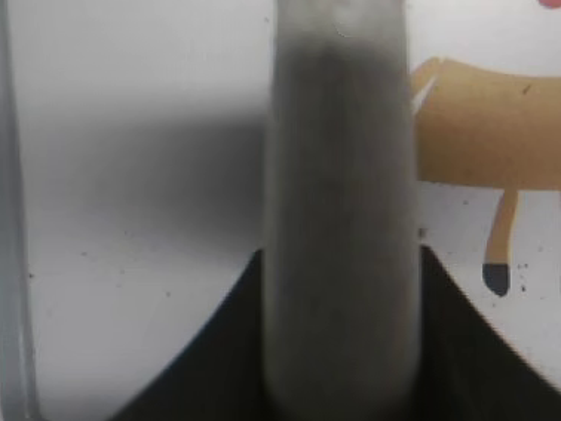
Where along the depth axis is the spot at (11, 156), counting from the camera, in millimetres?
160mm
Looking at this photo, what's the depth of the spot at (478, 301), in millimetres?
152mm
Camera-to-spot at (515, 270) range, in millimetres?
149mm
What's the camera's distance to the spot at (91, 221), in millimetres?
161mm
